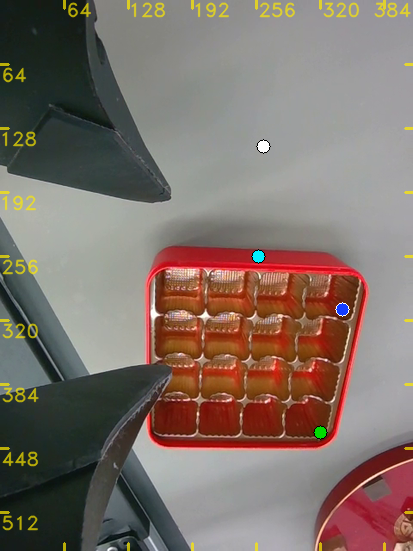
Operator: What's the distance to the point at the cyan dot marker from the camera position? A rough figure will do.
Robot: 29 cm.
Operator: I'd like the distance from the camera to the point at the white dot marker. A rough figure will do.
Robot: 29 cm.
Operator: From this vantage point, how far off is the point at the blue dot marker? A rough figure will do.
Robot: 30 cm.
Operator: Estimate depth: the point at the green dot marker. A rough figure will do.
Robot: 33 cm.
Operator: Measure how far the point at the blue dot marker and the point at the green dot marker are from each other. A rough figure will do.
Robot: 13 cm.
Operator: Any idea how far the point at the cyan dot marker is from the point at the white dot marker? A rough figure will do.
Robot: 9 cm.
